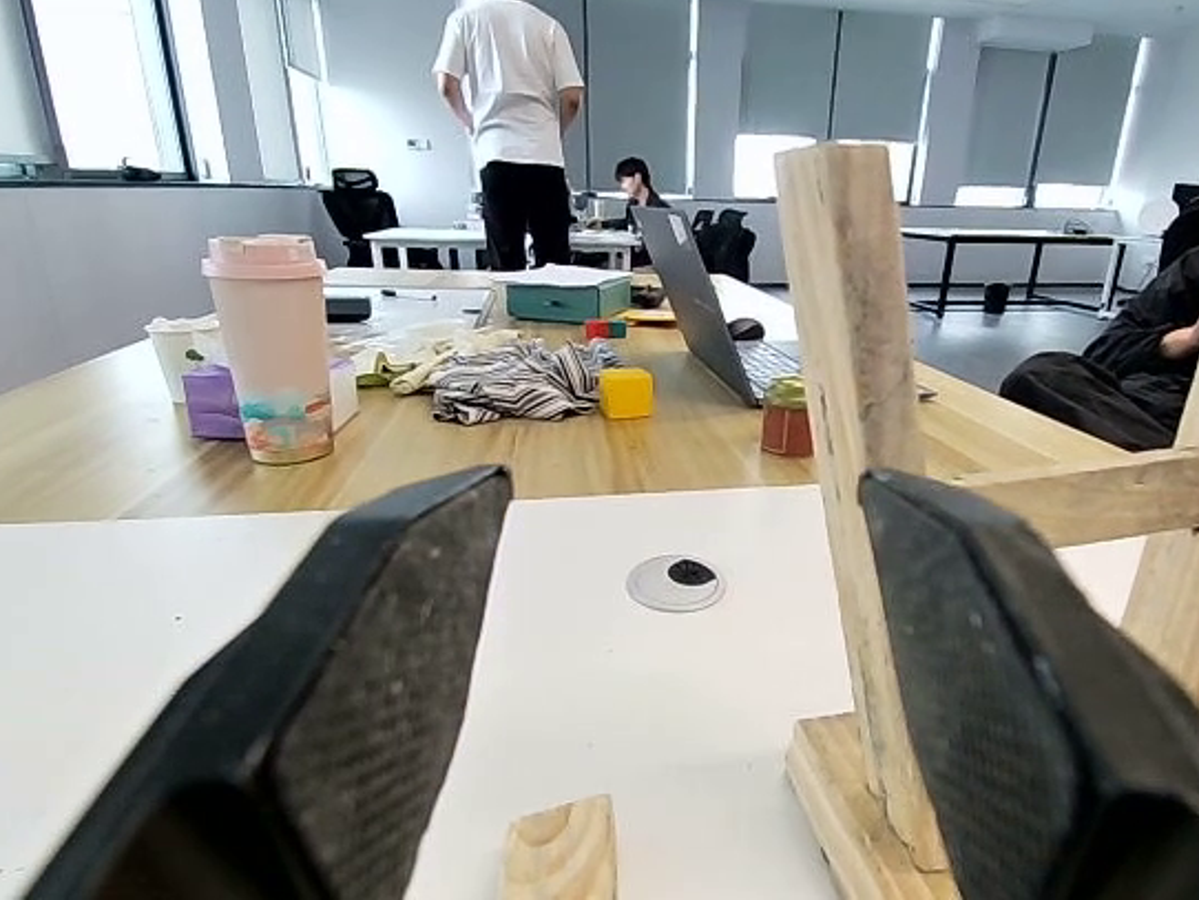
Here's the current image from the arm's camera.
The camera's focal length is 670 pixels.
Input: Let me know the depth of the cup @ <266, 279>. Tell me briefly.
Output: About 48 cm from the camera.
Input: What is the maximum extent of the cup @ <266, 279>? Tell me briefly.
Output: 17 cm, roughly.
